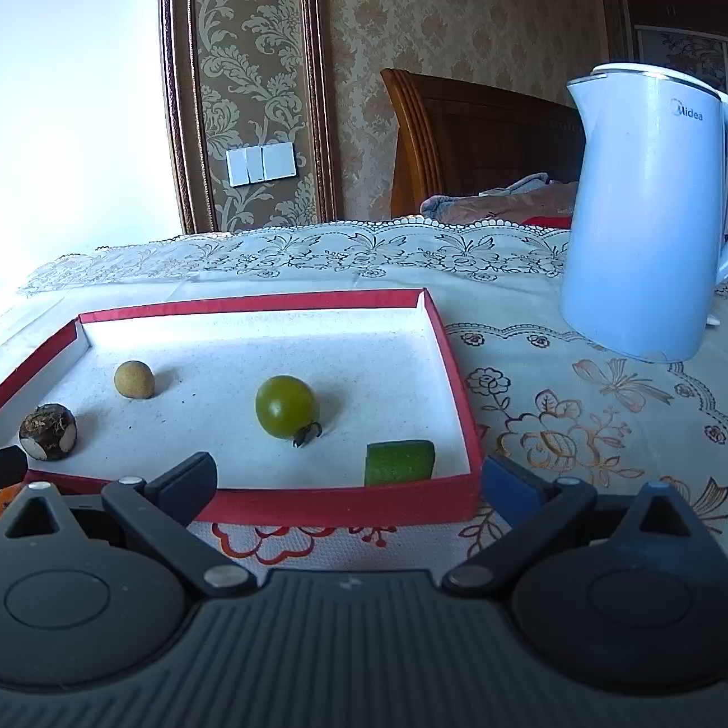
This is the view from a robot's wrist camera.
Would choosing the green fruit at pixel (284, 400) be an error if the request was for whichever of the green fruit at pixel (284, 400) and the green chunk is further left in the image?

no

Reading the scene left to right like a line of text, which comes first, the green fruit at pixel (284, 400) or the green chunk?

the green fruit

